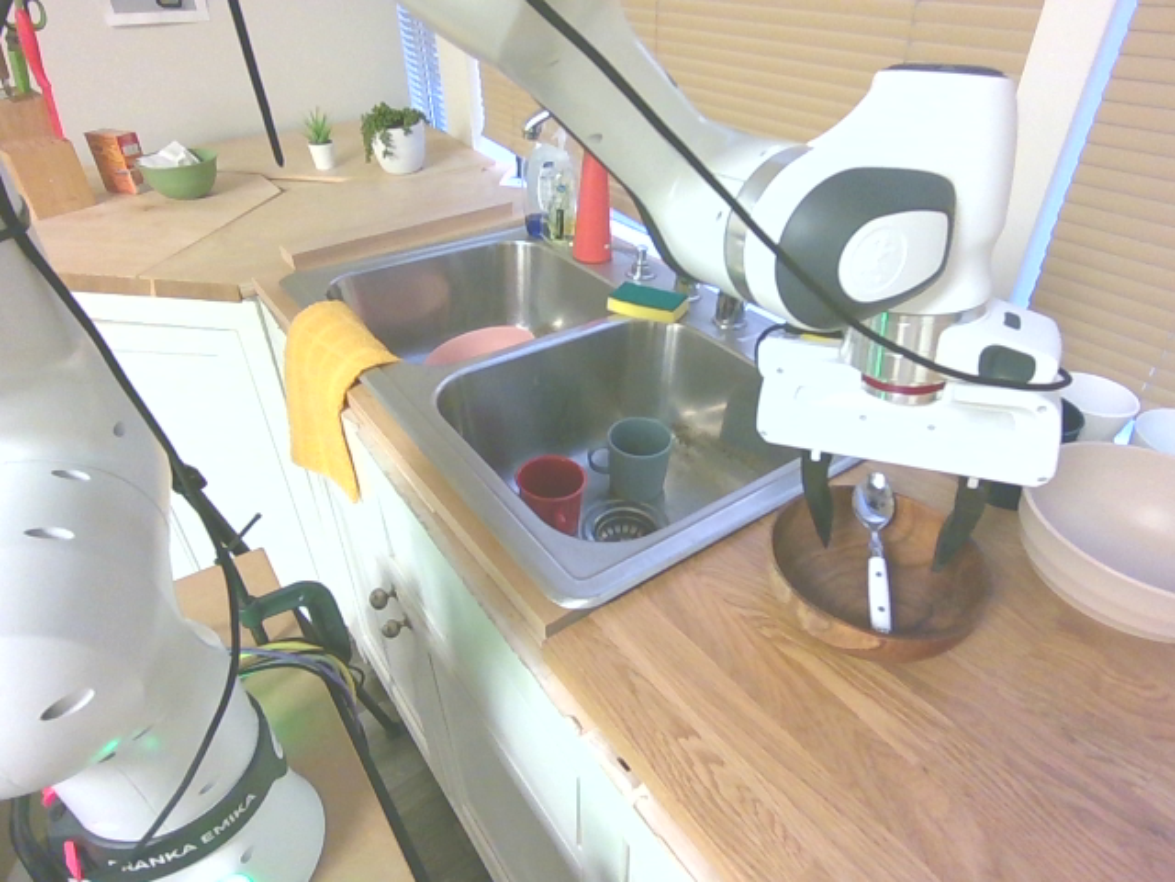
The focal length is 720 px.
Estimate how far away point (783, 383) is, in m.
0.53
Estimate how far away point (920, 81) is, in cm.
37.7
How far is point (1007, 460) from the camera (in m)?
0.47
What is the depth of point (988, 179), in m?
0.39
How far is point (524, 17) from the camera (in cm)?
27.1
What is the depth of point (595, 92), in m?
0.39
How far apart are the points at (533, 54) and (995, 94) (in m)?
0.25
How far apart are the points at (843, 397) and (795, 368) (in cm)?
3.9
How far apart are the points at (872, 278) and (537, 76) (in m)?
0.20
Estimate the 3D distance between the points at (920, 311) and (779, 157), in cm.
12.7
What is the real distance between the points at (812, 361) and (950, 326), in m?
0.10
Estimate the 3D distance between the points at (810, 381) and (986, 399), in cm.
11.1
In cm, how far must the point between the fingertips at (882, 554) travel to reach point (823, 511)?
6.0
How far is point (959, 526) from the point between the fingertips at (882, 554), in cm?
7.1
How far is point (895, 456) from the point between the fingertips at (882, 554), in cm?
10.4
